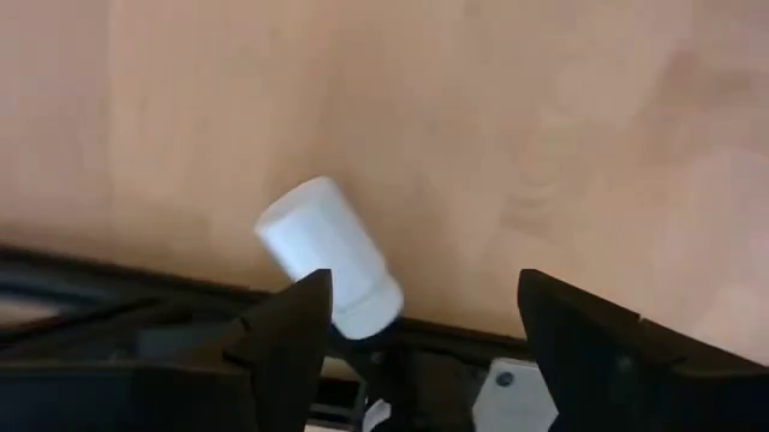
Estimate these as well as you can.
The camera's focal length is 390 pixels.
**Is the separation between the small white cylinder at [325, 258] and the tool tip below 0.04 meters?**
No

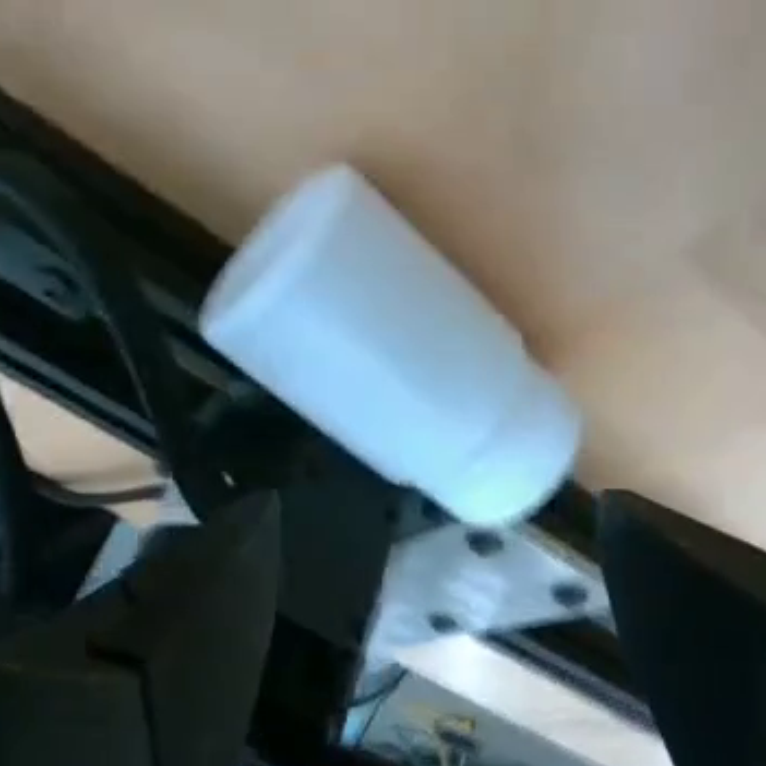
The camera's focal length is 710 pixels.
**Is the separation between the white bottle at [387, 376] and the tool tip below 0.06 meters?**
Yes

